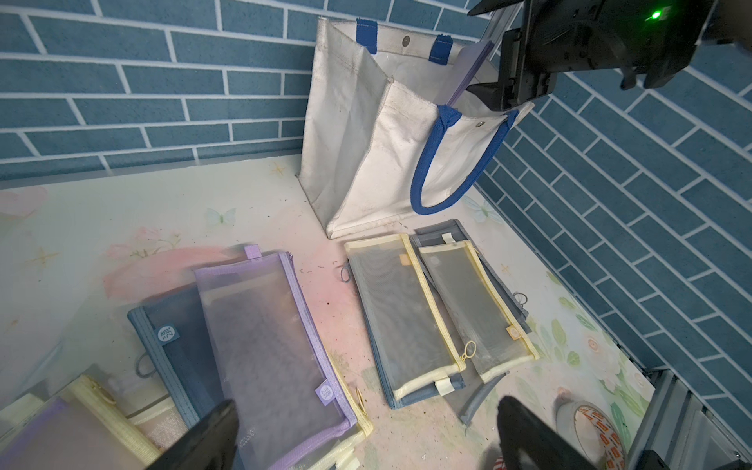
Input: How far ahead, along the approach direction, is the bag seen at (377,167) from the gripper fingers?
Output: 32.0 cm
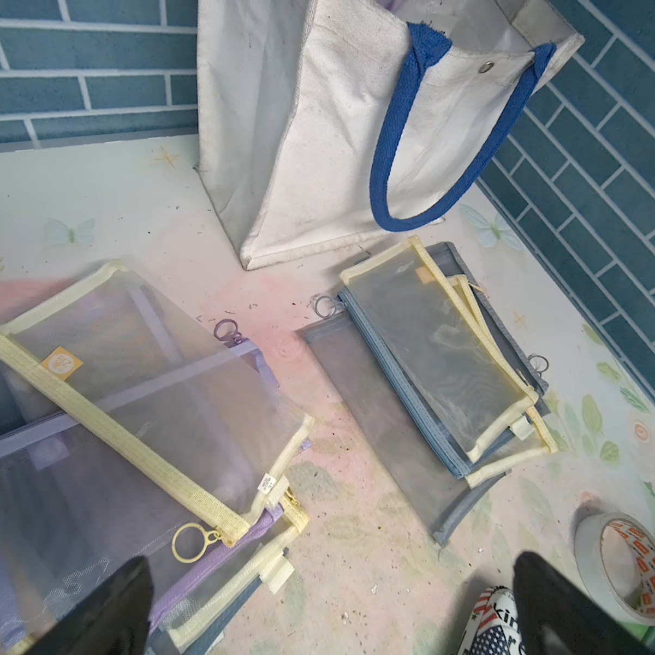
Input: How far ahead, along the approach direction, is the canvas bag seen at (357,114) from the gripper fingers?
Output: 28.1 cm
